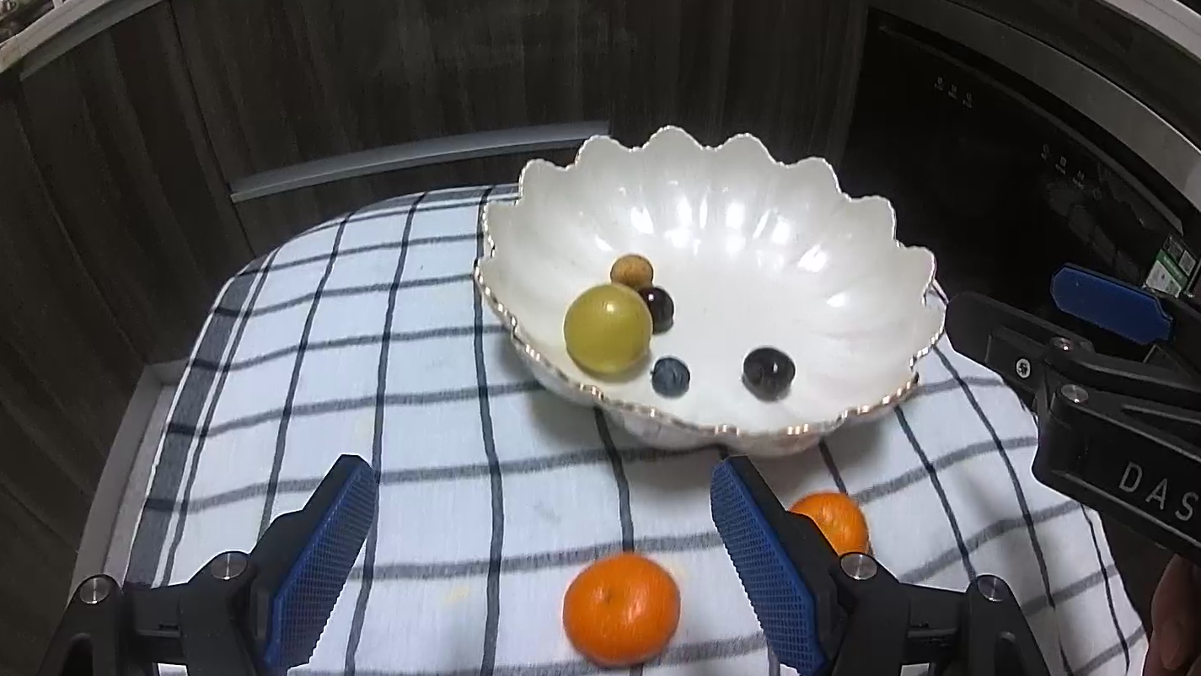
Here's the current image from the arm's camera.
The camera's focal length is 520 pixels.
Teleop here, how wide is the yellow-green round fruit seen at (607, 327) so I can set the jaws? 4.7 centimeters
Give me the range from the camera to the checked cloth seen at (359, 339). 32.8 centimeters
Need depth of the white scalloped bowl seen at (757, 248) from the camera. 36.8 centimeters
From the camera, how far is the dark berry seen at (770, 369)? 25.9 centimeters
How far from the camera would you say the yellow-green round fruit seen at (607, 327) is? 26.6 centimeters
